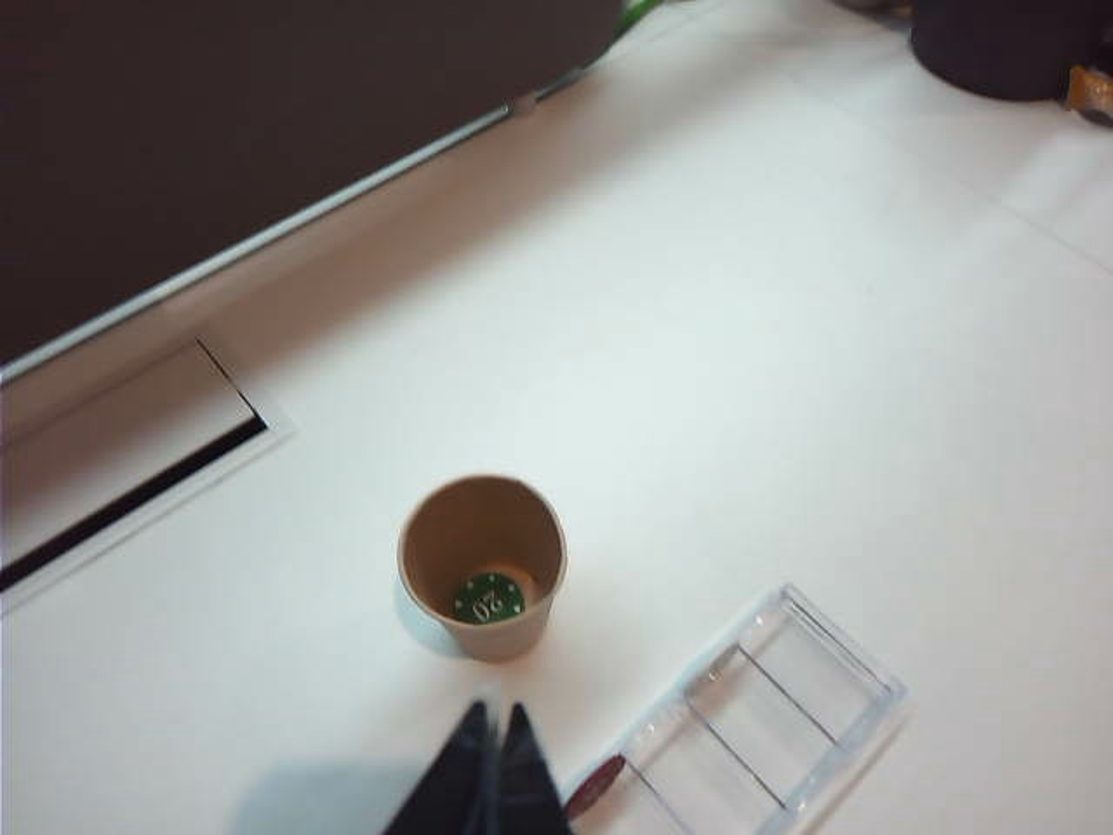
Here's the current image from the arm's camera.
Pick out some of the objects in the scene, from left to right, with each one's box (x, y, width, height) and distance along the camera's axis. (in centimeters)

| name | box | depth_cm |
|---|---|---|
| brown paper cup | [398, 475, 169, 186] | 39.9 |
| green poker chip | [452, 572, 73, 53] | 42.3 |
| dark red object | [565, 755, 61, 66] | 35.8 |
| clear plastic box | [569, 584, 337, 251] | 39.6 |
| black pot | [911, 0, 202, 101] | 63.6 |

